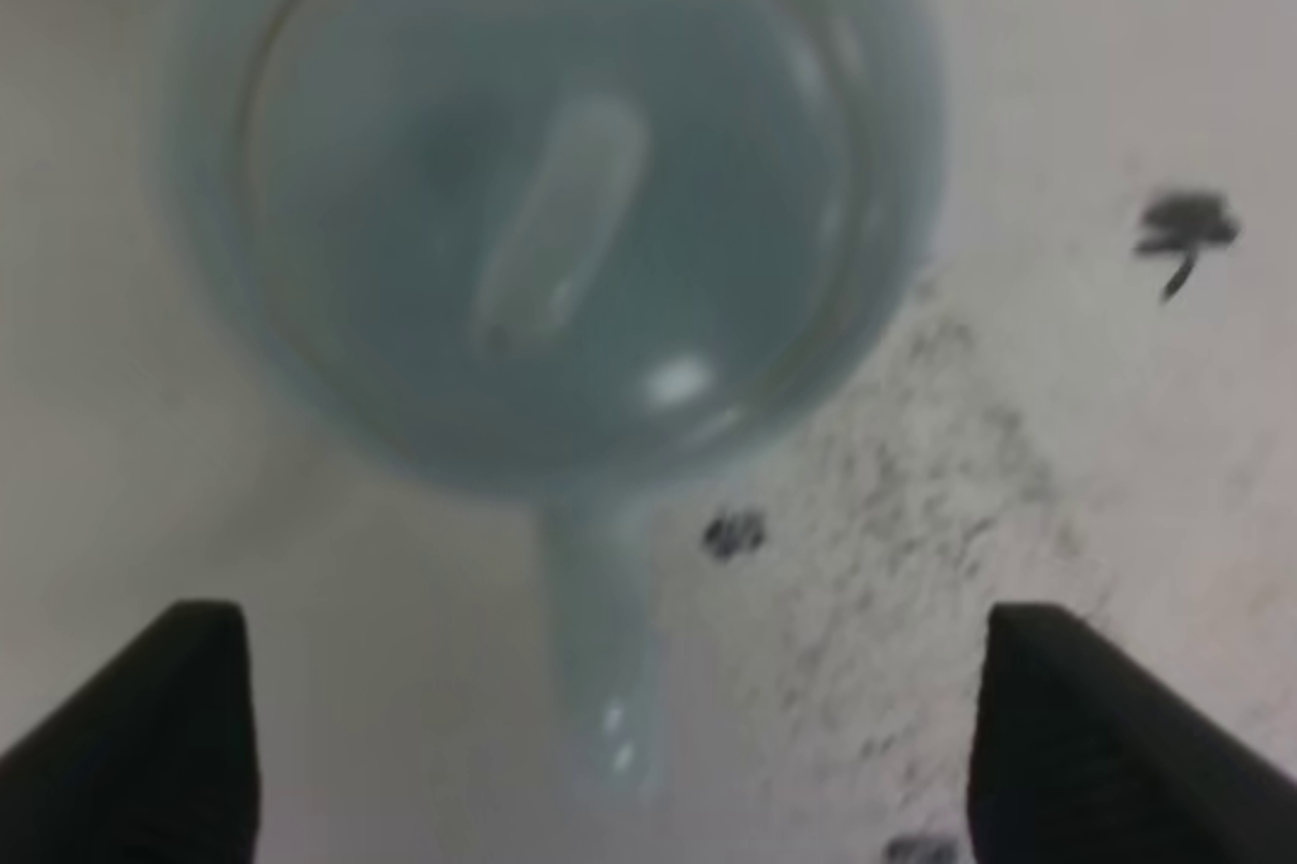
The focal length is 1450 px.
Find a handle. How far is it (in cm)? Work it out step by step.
Position in the image: (597, 598)
Endpoints: (552, 655), (650, 645)
Size in the image = √((650 − 552)² + (655 − 645)²) = 99 px
Actual size ≈ 1.4 cm
Depth = focal length × actual size / size in the image = 1450 × 1.4 / 99 = 20.5 cm
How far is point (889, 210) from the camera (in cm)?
18.7
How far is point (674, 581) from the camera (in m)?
0.204
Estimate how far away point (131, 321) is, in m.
0.188
